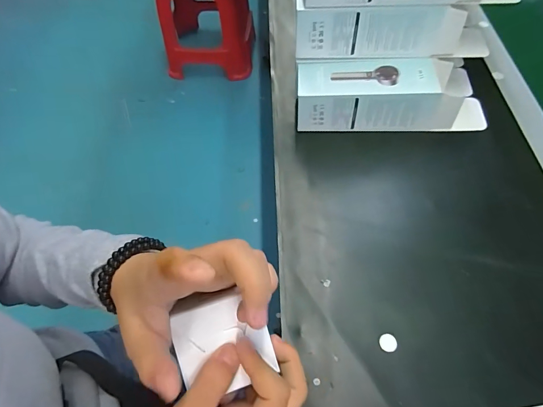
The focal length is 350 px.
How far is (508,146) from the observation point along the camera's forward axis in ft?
1.377

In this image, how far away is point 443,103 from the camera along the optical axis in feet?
1.330

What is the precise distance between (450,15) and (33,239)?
1.581 feet

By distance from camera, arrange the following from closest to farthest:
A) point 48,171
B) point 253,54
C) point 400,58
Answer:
point 400,58
point 253,54
point 48,171

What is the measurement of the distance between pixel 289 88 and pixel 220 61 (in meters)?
1.194

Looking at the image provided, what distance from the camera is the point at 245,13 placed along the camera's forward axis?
1.460 m

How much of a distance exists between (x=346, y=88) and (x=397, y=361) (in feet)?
0.954

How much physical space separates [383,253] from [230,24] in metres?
1.407

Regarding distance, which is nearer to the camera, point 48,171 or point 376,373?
point 376,373

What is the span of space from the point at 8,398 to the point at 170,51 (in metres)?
1.517

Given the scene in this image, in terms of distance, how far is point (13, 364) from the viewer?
0.745ft

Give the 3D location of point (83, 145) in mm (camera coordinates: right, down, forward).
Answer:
(-1155, -354, 2150)

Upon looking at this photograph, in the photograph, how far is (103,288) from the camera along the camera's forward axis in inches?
9.60

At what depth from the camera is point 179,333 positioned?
0.216 meters

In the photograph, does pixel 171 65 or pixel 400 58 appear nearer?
pixel 400 58

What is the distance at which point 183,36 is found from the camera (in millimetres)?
1824

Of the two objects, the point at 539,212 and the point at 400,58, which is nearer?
the point at 539,212

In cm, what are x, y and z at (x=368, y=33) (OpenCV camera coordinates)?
(11.2, -19.6, 40.5)

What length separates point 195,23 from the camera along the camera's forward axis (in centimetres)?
179.1

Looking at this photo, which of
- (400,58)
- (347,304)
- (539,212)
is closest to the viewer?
(347,304)

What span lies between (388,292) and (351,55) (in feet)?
0.913

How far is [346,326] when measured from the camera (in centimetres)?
32.5

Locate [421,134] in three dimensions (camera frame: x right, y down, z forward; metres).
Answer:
(0.188, -0.086, 0.438)
